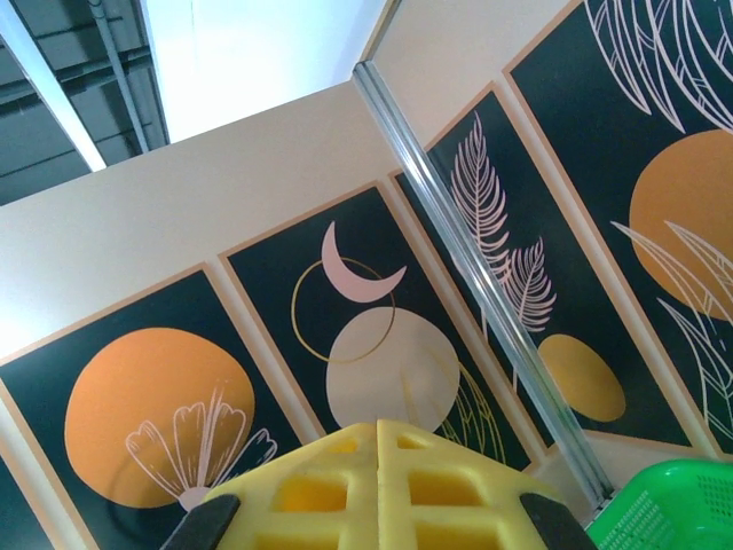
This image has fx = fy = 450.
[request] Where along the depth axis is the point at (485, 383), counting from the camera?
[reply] Roughly 86.4 centimetres
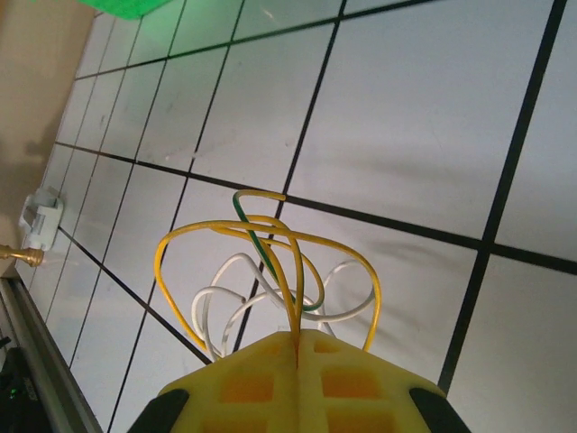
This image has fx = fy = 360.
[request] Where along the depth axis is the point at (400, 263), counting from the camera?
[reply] Roughly 13.8 centimetres
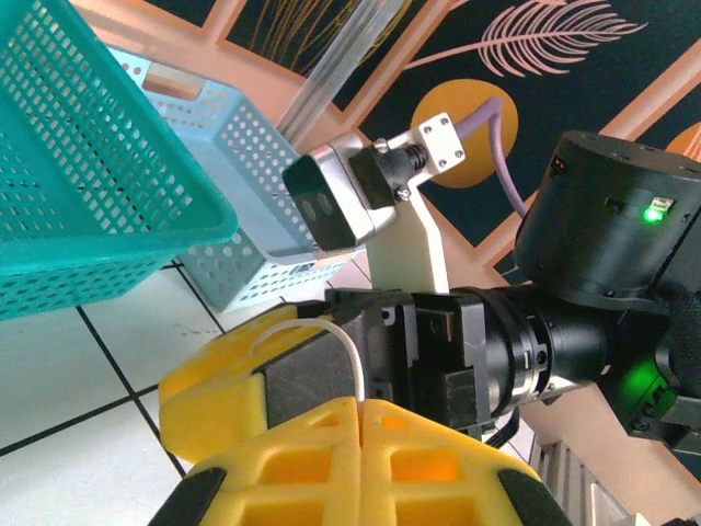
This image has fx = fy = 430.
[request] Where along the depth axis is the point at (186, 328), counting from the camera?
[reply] Roughly 35.2 centimetres
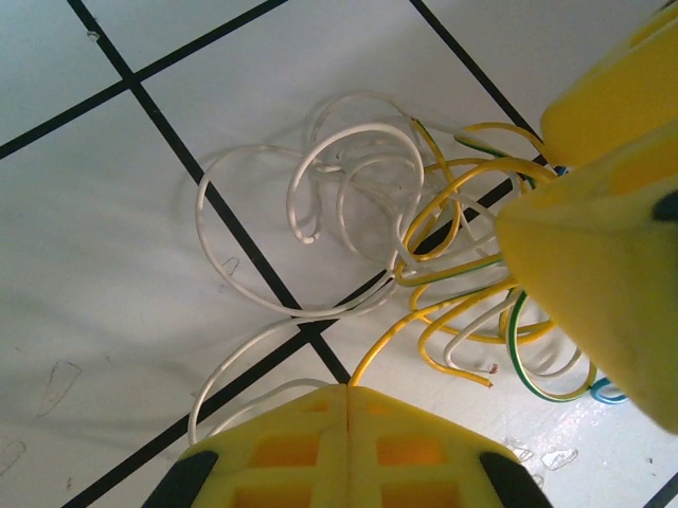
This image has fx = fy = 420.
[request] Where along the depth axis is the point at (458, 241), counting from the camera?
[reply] Roughly 13.3 centimetres
